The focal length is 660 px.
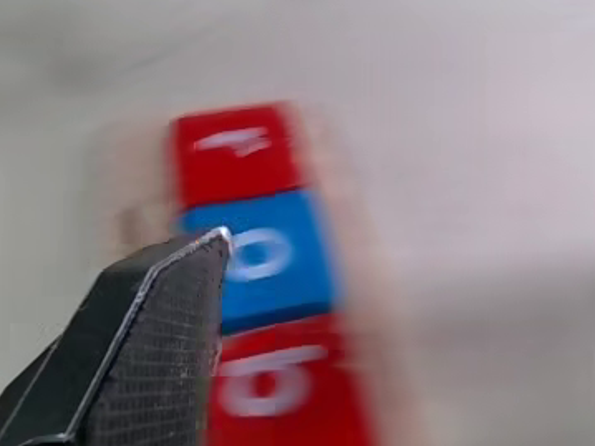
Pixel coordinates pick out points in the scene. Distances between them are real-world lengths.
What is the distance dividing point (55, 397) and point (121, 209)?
104mm

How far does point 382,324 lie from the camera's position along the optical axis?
0.473ft

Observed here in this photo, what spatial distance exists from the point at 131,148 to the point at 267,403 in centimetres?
8.4

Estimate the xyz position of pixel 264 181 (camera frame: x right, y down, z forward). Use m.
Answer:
(-0.008, -0.010, 0.157)

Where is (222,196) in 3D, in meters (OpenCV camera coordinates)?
(-0.017, -0.006, 0.154)

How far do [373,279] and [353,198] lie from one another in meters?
0.025

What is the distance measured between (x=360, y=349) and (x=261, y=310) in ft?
0.075

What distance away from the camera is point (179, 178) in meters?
0.159

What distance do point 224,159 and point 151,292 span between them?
90 mm

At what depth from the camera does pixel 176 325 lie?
0.080m

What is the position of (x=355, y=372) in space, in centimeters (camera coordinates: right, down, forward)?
(1.2, 2.9, 12.9)

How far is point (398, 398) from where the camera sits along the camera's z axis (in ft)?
0.438

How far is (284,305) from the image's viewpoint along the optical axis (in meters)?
0.136

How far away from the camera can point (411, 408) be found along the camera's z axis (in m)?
0.132

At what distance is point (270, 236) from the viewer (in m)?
0.147

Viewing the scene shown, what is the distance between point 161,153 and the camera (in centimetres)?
17.4

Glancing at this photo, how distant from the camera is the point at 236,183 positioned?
15.6 centimetres
